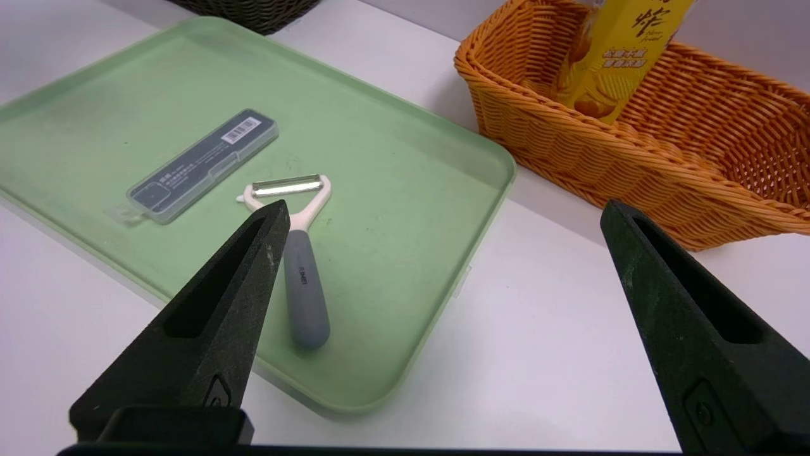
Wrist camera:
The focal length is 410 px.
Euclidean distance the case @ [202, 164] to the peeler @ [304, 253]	4.5 inches.
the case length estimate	4.9 inches.
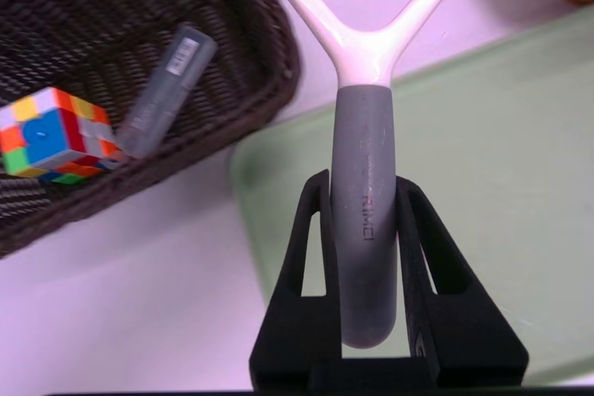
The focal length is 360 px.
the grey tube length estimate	5.0 inches.
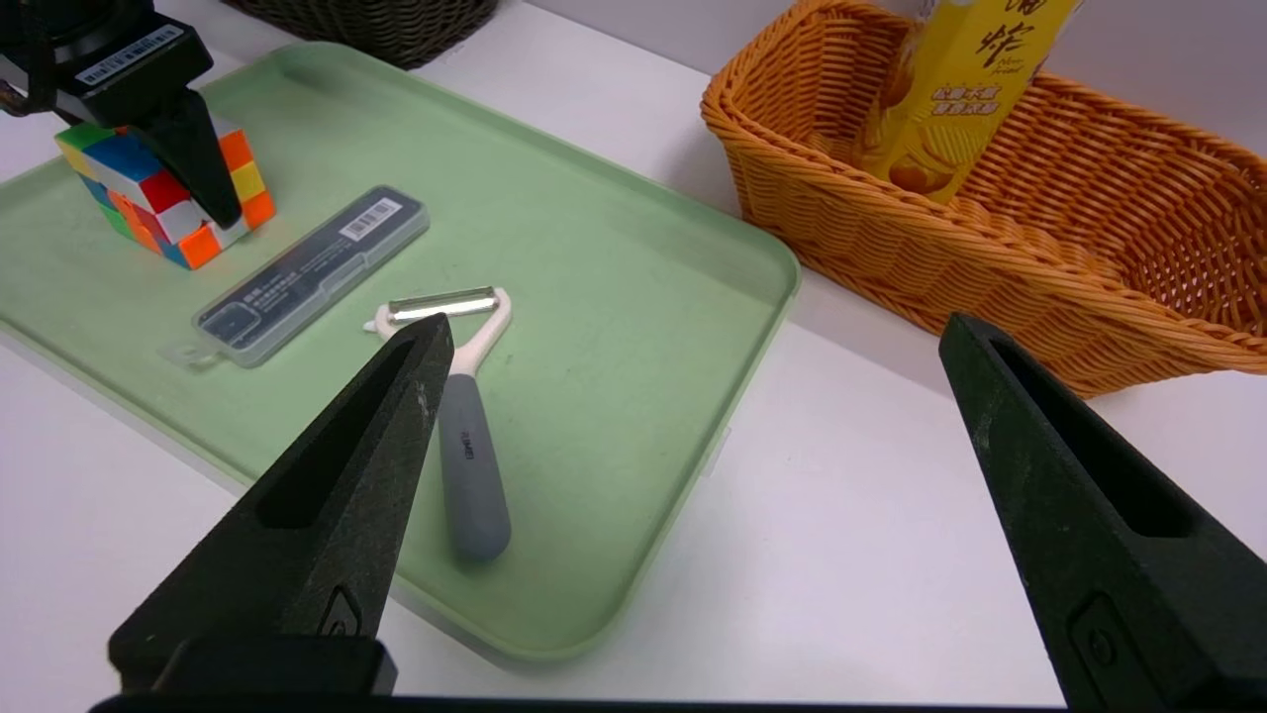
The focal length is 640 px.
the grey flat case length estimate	4.9 inches.
